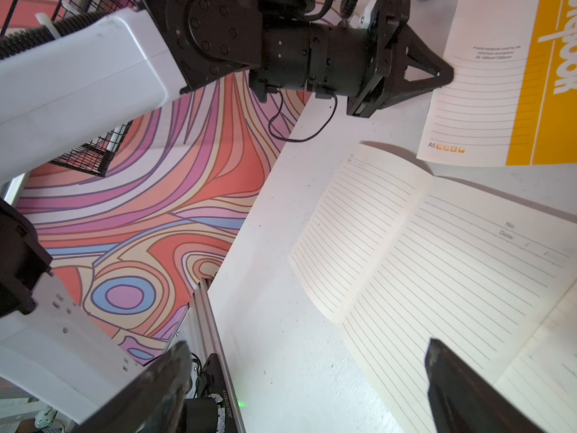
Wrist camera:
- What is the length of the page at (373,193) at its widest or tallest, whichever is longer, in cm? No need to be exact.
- around 22 centimetres
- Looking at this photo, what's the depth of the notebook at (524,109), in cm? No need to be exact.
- around 23 centimetres
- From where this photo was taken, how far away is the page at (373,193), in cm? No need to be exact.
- around 33 centimetres
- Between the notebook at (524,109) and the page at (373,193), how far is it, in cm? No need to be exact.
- around 17 centimetres
